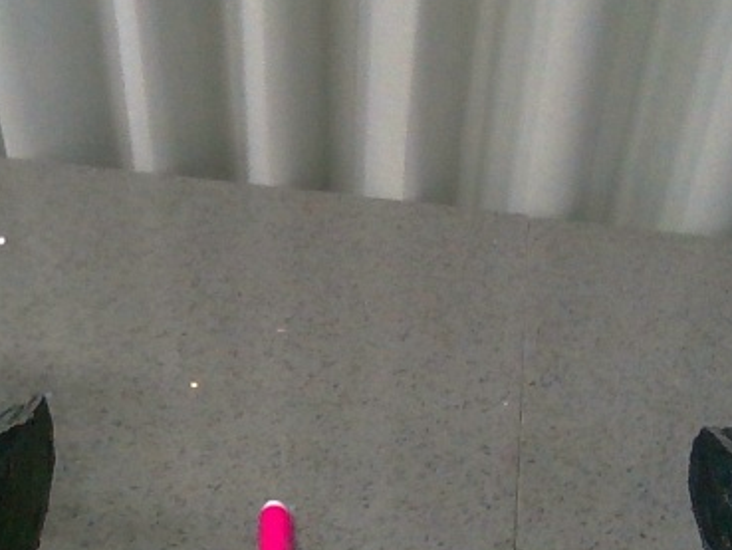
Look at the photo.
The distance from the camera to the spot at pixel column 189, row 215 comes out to sixty-six centimetres.
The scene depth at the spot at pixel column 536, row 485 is forty-two centimetres.
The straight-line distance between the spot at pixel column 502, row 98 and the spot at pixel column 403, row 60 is nine centimetres.
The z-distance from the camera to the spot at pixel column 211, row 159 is seventy-five centimetres.
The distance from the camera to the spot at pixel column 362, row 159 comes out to seventy centimetres.
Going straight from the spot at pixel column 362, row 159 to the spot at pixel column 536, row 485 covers thirty-seven centimetres.
